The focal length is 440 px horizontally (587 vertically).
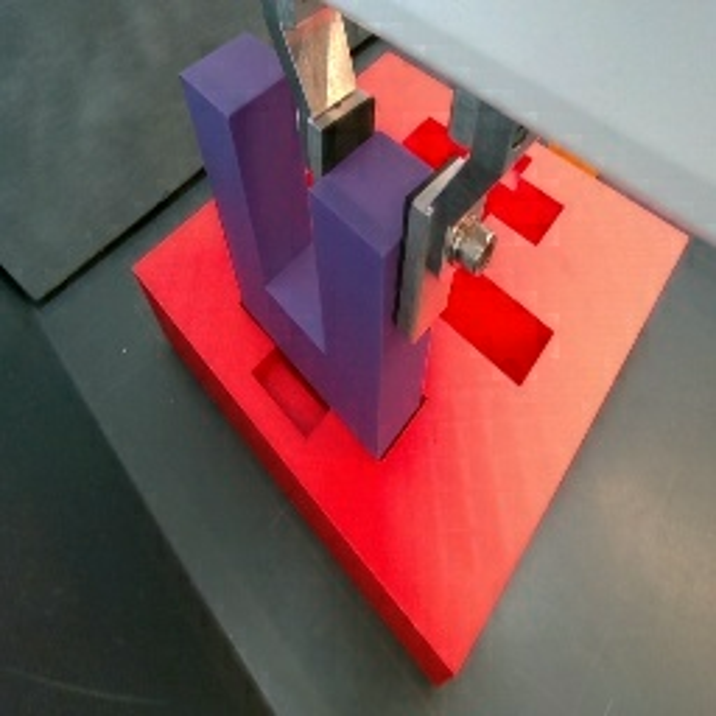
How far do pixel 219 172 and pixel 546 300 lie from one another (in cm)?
17.1

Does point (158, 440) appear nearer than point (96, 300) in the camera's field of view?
Yes

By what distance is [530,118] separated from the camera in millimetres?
70

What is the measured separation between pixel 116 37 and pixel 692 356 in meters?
0.436

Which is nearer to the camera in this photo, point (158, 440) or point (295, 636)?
point (295, 636)

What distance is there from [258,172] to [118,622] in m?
0.140

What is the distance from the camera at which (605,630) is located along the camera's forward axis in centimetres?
21.3

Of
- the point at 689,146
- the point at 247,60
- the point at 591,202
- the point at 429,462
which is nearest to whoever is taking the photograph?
the point at 689,146

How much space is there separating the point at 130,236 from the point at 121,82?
0.283 ft

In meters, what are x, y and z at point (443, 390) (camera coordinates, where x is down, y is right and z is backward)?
(0.011, 0.045, -0.213)

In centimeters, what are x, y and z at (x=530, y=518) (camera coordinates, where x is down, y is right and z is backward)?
(5.0, 7.6, -18.5)

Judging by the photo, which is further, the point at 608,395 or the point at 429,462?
the point at 608,395

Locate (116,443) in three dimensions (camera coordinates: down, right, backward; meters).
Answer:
(0.038, -0.142, -0.265)

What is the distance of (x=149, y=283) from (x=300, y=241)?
0.100 m

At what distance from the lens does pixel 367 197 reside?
5.02 inches

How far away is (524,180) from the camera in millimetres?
275

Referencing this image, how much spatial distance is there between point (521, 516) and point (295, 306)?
119mm

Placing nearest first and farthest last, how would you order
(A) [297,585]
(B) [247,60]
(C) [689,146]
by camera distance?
(C) [689,146] < (B) [247,60] < (A) [297,585]

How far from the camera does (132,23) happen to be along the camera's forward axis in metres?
0.330

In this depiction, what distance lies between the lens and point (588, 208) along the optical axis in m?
0.261

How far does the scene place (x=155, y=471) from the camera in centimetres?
25.6

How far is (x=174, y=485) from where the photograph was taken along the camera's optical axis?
25.2 centimetres

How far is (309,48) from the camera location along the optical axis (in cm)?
12.1
